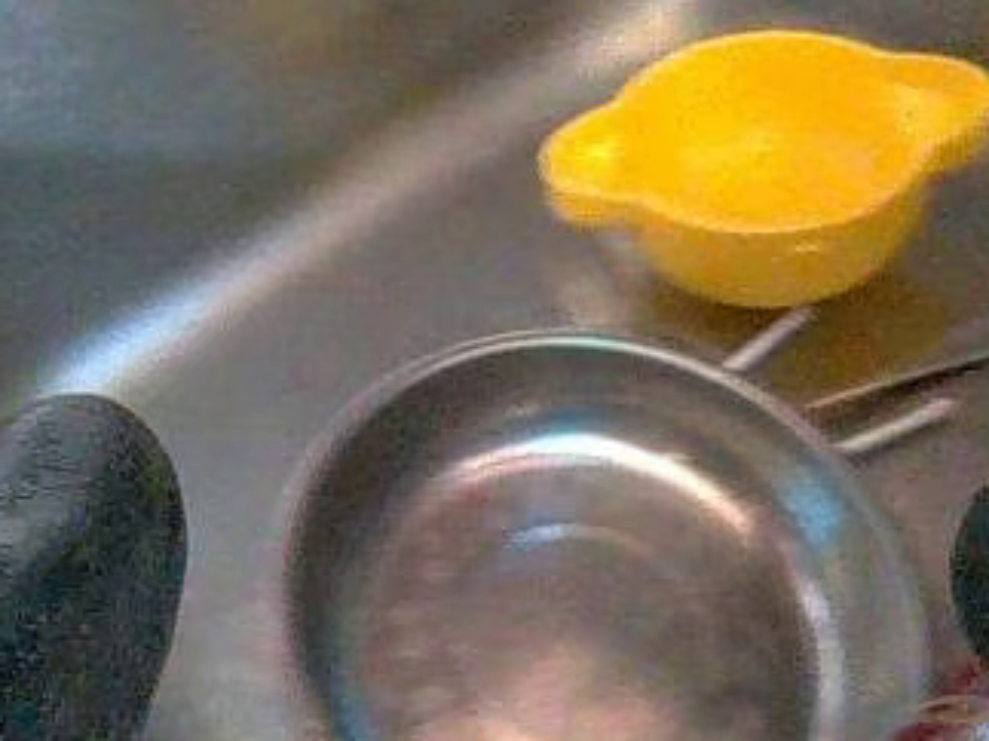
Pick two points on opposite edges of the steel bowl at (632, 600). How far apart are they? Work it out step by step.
Real span ≈ 15.8 cm
Opposite edges: (310, 716), (878, 513)
Span in the image = √((878 - 310)² + (716 - 513)²) = 603 px
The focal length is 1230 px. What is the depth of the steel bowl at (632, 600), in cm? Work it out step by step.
Distance = focal length × real span / span in the image = 1230 × 15.8 / 603 = 32.2 cm
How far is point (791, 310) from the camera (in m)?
0.407
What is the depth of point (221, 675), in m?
0.349
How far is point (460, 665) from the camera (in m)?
0.343
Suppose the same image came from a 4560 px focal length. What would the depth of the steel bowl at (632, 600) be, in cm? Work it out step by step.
Distance = focal length × real span / span in the image = 4560 × 15.8 / 603 = 119.5 cm
